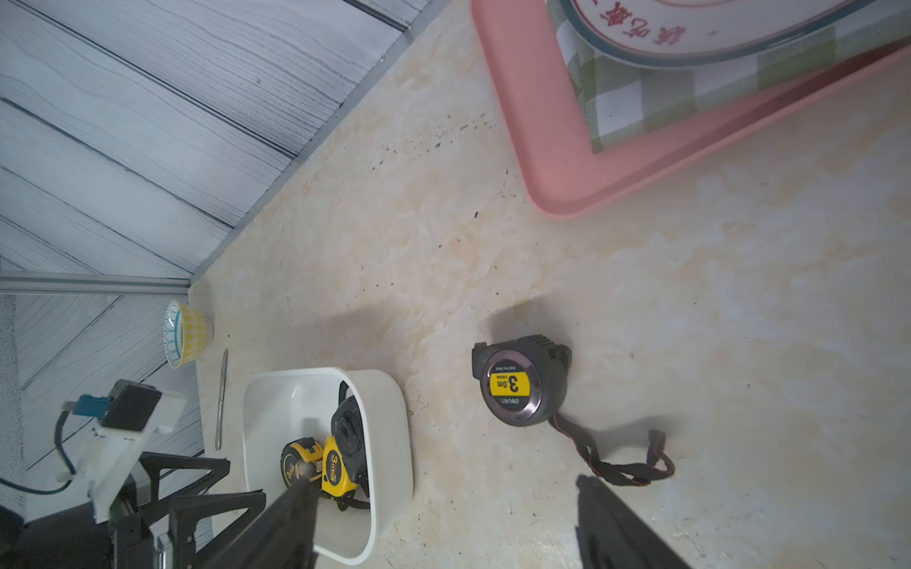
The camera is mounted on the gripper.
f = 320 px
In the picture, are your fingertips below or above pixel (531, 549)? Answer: Above.
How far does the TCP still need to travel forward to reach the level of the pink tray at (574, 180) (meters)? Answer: 0.183 m.
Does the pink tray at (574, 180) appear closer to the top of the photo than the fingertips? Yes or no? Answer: Yes.
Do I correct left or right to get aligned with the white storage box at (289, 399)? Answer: Left.
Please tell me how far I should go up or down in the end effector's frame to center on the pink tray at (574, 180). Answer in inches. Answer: Up: 2.3 in.
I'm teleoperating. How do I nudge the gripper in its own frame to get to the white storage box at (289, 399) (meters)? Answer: Left: 0.221 m, then down: 0.219 m, then forward: 0.271 m.
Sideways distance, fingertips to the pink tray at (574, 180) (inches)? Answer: Right: 3.5 in.
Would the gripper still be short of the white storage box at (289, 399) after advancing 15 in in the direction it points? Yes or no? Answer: No.
